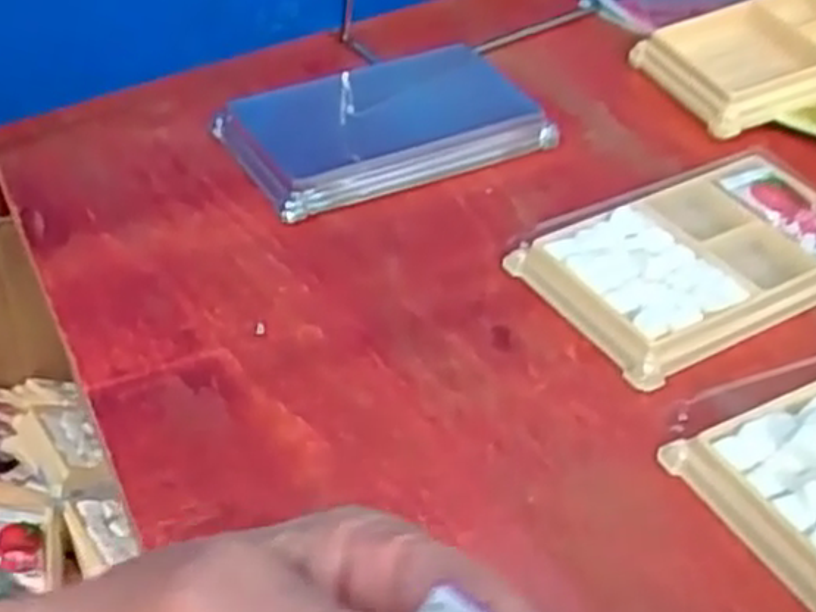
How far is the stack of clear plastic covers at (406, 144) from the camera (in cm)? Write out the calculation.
Edges: (243, 168), (518, 87)
Real span ≈ 13.1 cm
Apparent span = sqrt((518 - 243)^2 + (168 - 87)^2) = 287 px
Focal length ≈ 1030 px
Distance = focal length * real span / apparent span = 1030 * 13.1 / 287 = 47.0 cm
